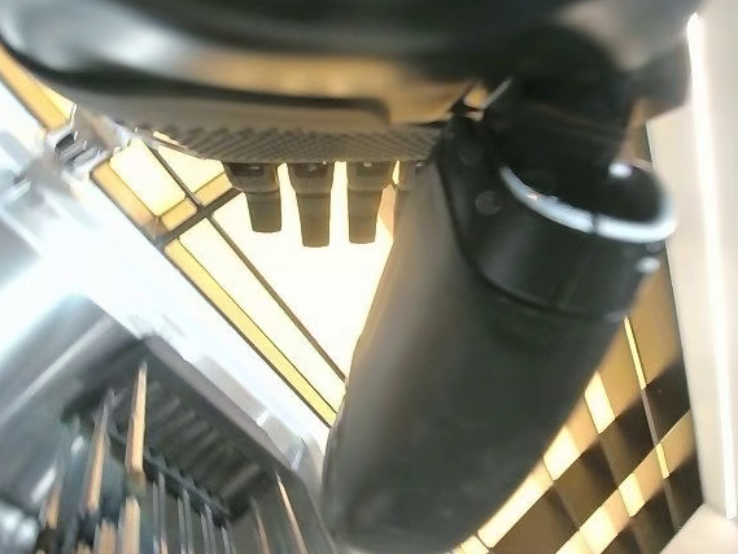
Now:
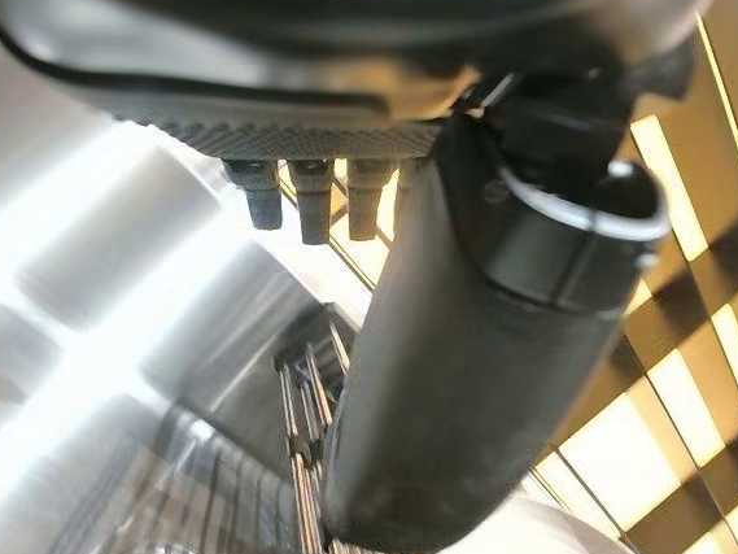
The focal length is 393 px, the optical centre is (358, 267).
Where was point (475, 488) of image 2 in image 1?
on the gripper
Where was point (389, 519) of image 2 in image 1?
on the gripper
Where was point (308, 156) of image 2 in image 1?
on the gripper
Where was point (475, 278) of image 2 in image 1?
on the gripper
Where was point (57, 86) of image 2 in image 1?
on the gripper
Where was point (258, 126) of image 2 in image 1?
on the gripper
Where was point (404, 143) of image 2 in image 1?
on the gripper
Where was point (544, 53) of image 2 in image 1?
on the gripper
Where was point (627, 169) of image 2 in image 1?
on the gripper
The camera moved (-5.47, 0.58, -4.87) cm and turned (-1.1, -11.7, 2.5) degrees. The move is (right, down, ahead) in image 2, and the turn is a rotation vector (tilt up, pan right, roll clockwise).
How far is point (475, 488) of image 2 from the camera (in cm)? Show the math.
In image 1: it moves with the camera, so can't triangulate
Estimated depth ~ 7.3 cm
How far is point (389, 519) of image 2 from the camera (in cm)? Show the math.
In image 1: it moves with the camera, so can't triangulate
Estimated depth ~ 8.5 cm
